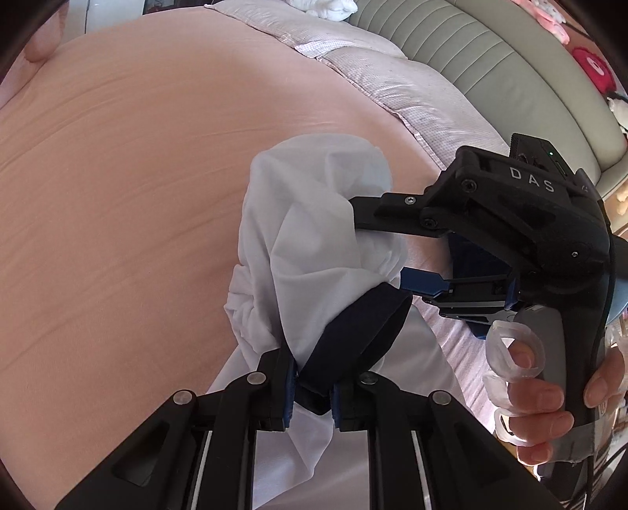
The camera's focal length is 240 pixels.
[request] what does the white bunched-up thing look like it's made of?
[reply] Thin, soft fabric
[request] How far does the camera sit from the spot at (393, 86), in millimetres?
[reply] 361
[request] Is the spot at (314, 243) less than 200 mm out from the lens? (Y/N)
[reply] Y
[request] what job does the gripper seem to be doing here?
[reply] Handling clothing or cloth on a bed
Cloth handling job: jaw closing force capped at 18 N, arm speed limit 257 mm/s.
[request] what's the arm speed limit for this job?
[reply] 257 mm/s
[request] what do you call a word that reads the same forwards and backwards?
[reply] A palindrome
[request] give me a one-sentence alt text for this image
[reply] Black grippers hold a bunched white and navy piece of fabric above a bed with a pink sheet.
